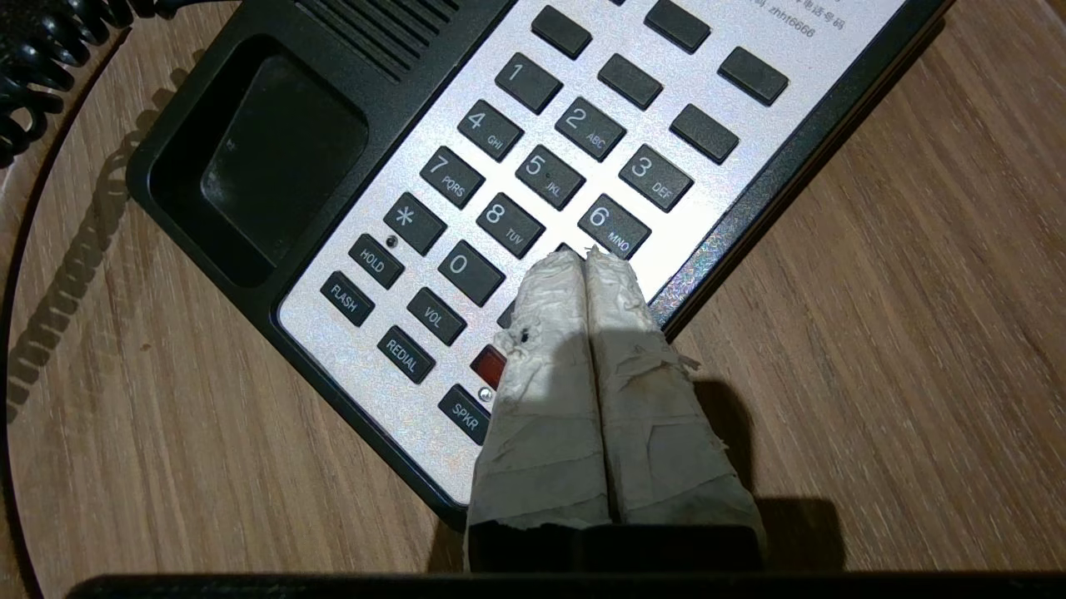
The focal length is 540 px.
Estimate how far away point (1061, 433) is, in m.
0.147
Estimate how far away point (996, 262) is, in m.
0.155
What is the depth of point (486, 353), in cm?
13.3
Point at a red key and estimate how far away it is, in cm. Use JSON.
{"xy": [488, 364], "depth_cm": 13.3}
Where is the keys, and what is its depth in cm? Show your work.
Location: (533, 179)
Edges: (526, 158), (573, 195)
Size in the image = √((573 − 526)² + (195 − 158)²) = 60 px
True size ≈ 1.5 cm
Depth = focal length × true size ÷ size in the image = 540 × 1.5 ÷ 60 = 13.5 cm
